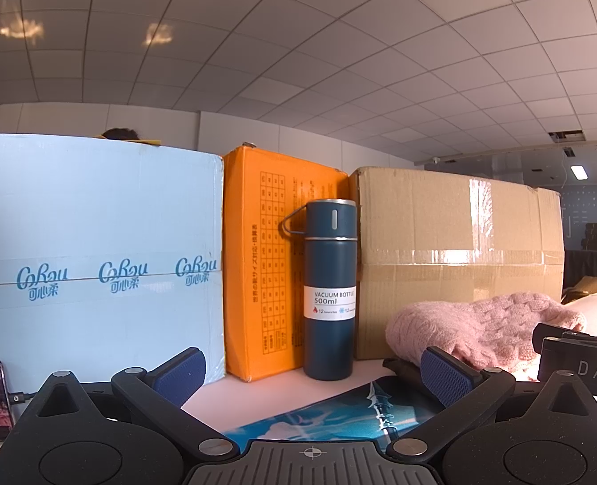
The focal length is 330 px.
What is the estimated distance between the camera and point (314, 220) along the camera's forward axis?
1.270ft

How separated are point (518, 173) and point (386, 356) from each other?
6.171 metres

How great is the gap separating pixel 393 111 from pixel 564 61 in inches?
88.11

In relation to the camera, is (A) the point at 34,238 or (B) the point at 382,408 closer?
(A) the point at 34,238

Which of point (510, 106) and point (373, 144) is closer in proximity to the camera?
point (510, 106)

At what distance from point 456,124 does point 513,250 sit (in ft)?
13.880

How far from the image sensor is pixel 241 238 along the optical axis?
1.234 feet

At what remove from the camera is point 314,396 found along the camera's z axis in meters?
0.337

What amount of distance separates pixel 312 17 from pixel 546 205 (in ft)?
7.736

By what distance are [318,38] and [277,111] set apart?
1688 millimetres

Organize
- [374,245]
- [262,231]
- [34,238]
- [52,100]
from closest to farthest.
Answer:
[34,238]
[262,231]
[374,245]
[52,100]

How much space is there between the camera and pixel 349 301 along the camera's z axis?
390 mm

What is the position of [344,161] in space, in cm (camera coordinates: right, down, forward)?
(70.7, -127.7, 508.5)

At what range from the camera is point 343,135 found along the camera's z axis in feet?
15.981

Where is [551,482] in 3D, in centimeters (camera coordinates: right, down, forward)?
(4.8, 4.4, 3.6)

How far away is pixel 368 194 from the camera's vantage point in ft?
1.481

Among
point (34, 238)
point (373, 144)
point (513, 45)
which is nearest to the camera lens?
point (34, 238)

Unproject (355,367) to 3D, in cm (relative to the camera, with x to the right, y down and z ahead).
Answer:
(7.7, 16.9, 42.4)

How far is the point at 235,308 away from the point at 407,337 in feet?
0.643

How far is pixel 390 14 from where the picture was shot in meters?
1.992

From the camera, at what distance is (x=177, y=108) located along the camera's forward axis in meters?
3.747

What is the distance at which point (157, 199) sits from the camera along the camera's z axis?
1.065 feet

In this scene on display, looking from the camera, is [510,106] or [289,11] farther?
[510,106]
